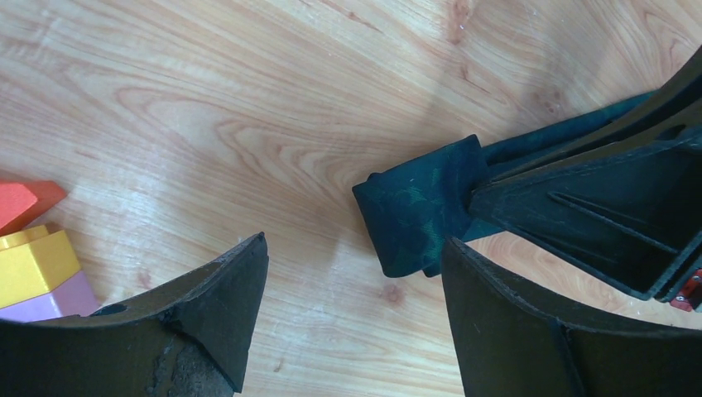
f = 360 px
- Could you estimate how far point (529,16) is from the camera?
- 9.1 in
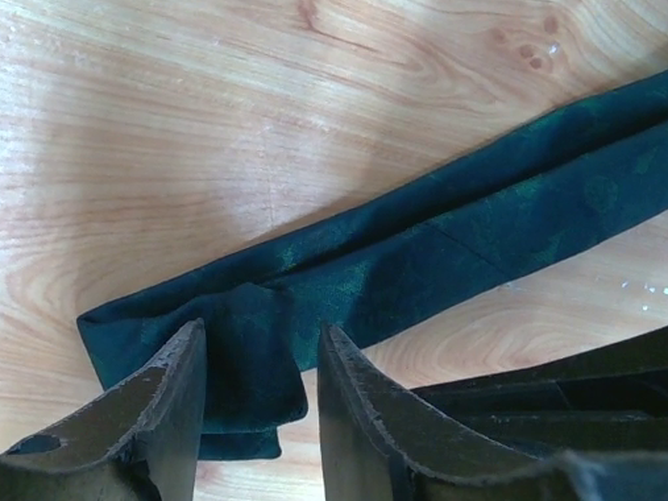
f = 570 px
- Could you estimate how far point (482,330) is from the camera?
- 8.3 in
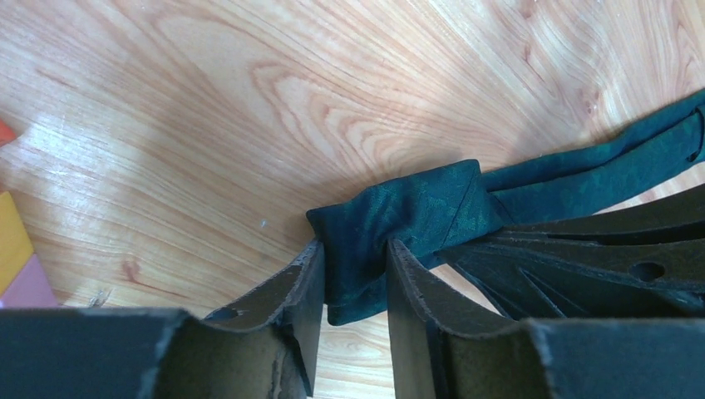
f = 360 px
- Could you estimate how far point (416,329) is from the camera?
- 2.6 in
